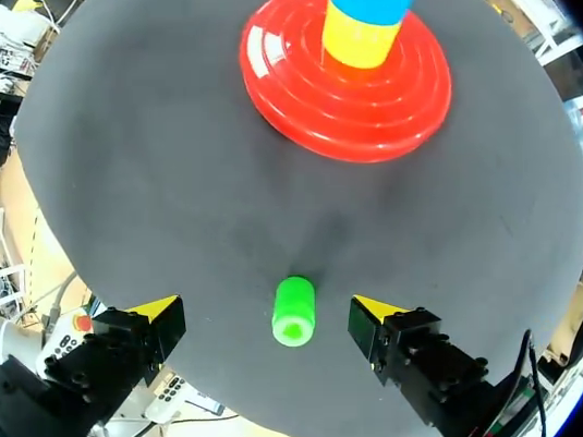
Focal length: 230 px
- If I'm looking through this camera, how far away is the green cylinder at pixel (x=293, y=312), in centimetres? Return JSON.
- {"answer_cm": 11.9}
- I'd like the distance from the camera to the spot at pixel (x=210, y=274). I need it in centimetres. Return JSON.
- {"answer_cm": 17.0}
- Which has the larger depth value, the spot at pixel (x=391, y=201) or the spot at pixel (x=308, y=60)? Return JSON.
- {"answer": "spot at pixel (x=391, y=201)"}
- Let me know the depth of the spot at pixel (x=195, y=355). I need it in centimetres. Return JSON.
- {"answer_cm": 18.0}
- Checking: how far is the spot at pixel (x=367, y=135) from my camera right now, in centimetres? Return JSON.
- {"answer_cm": 13.3}
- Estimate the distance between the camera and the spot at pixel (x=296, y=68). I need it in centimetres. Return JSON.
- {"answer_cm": 13.0}
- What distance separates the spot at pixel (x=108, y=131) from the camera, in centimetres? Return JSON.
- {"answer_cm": 16.5}
